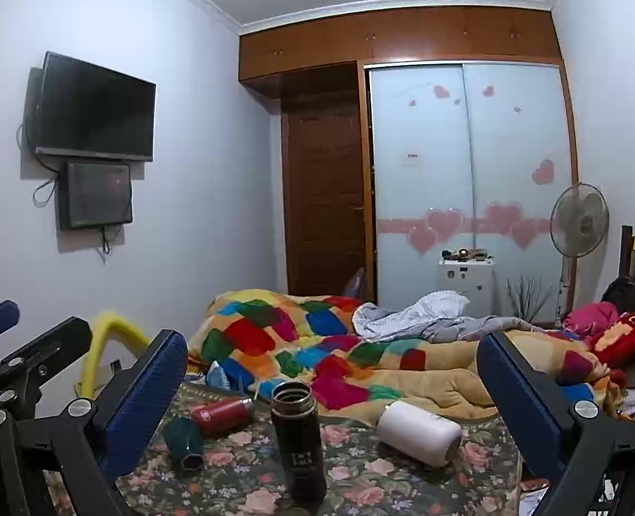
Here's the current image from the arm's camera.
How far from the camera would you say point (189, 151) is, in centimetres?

207.6 centimetres

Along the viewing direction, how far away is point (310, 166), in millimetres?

3183 millimetres

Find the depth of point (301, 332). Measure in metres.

1.290 metres

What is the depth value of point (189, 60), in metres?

1.944 metres

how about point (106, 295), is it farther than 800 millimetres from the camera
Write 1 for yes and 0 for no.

1

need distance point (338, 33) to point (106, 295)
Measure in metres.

2.398 metres

